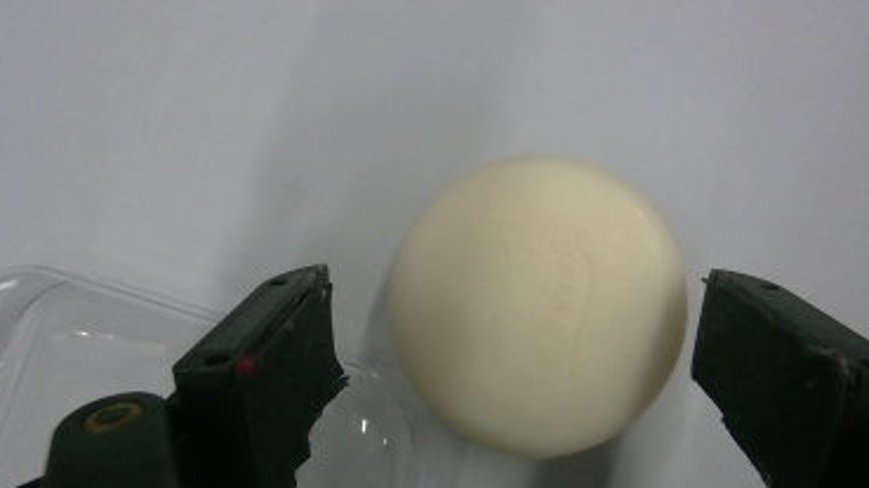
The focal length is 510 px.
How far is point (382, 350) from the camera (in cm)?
14.6
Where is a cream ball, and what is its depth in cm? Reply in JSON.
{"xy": [542, 307], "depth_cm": 10.6}
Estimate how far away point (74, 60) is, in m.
0.170
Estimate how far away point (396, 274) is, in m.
0.114
